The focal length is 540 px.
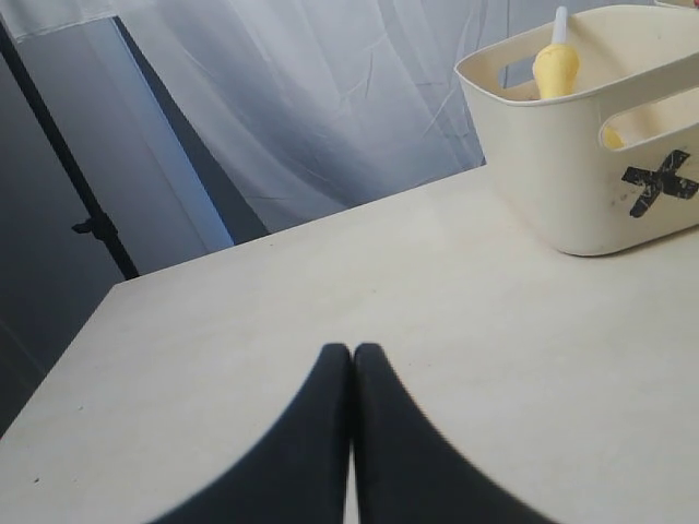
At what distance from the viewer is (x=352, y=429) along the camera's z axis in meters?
0.094

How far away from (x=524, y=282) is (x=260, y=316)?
0.853 ft

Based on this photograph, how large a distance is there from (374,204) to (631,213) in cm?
33.4

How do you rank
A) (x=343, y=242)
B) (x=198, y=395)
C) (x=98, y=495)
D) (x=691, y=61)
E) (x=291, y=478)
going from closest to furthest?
(x=291, y=478) → (x=691, y=61) → (x=98, y=495) → (x=198, y=395) → (x=343, y=242)

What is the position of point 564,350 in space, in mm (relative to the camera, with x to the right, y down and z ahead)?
(149, 78, 373)

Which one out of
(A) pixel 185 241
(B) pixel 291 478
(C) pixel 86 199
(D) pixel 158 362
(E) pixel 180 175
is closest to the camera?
(B) pixel 291 478

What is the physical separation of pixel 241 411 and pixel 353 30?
21.31 inches

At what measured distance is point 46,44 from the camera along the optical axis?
0.808 m

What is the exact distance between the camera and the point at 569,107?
377mm

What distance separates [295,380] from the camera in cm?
44.2

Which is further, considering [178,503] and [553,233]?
[553,233]

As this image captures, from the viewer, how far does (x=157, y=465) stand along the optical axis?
0.413m

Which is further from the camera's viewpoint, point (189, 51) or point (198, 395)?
point (189, 51)

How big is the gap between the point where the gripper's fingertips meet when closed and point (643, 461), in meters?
0.247

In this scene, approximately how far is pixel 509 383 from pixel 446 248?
19.5 centimetres

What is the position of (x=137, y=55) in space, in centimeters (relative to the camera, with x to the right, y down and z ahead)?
(-33.8, -29.1, 86.7)

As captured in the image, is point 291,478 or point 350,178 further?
point 350,178

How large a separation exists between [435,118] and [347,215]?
23.1 centimetres

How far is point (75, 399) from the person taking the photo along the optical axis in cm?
53.1

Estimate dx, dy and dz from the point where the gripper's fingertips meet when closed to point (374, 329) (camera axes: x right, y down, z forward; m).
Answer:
(0.021, 0.048, 0.346)

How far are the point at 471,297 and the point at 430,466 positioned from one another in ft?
1.308

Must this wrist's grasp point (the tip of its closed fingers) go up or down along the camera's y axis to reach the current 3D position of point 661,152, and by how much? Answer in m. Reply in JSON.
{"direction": "up", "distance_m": 0.094}

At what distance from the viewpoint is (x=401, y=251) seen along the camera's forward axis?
566 millimetres

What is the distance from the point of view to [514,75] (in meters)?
0.621

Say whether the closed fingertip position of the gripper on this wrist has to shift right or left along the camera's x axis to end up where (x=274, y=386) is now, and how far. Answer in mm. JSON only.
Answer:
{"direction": "left", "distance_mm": 62}

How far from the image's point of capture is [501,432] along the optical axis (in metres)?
0.335

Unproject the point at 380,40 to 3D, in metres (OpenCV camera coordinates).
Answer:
(0.045, -0.275, 0.756)
